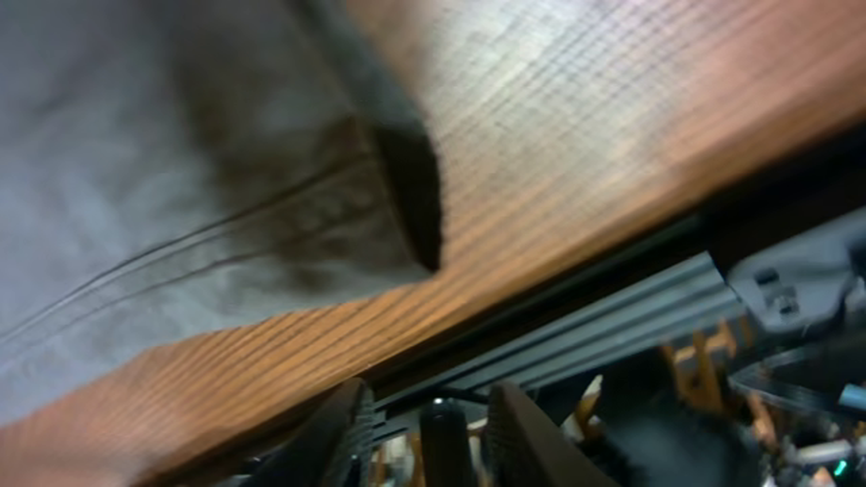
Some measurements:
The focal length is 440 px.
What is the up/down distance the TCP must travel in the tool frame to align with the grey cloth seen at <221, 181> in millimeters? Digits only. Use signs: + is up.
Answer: 38
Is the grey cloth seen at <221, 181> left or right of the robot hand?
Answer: left
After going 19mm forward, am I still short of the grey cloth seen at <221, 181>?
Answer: Yep.
